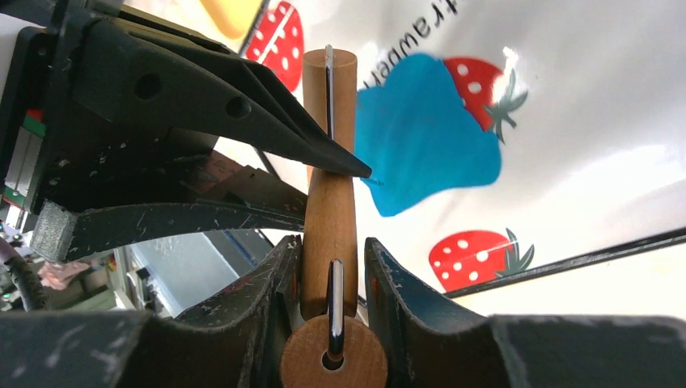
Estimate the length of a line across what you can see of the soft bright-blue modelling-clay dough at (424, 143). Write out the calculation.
Actual size ≈ 9.0 cm
Edge pixels: (398, 63), (440, 191)
Size in pixels = √((440 - 398)² + (191 - 63)²) = 135 px
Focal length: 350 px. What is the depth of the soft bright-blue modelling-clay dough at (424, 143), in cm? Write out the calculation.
Distance = focal length · actual size / size in pixels = 350 · 9.0 / 135 = 23.3 cm
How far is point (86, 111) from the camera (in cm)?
9.6
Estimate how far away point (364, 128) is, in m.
0.267
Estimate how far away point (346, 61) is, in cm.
16.6
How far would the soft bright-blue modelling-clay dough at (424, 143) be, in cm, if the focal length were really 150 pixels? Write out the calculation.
Distance = focal length · actual size / size in pixels = 150 · 9.0 / 135 = 10.0 cm
